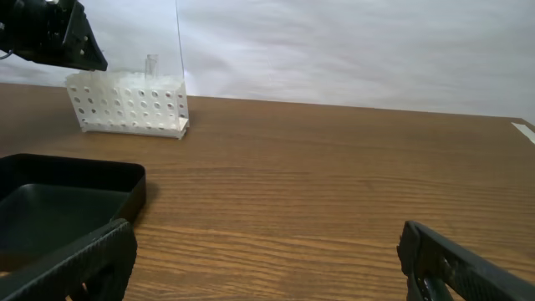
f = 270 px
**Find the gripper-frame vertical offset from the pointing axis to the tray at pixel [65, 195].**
You'd move 13.7 centimeters down.

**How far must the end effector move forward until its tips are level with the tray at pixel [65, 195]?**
The tray at pixel [65, 195] is 20.1 centimeters ahead.

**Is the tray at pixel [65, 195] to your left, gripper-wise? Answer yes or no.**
Yes.

